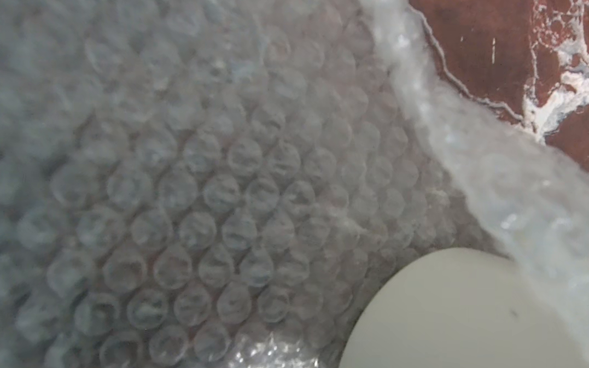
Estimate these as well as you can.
Measured from the camera, point (x=187, y=97) is 0.099 m away.
A string stretched from point (x=580, y=112) to point (x=434, y=243) would measure 0.092 m.
The distance between the lens and point (x=64, y=337) is 0.095 m.
From the lens, point (x=310, y=276) is about 0.112 m away.
In camera coordinates, point (x=434, y=243) has a depth of 0.125 m.
From where the picture was taken, point (x=580, y=112) is about 0.145 m away.
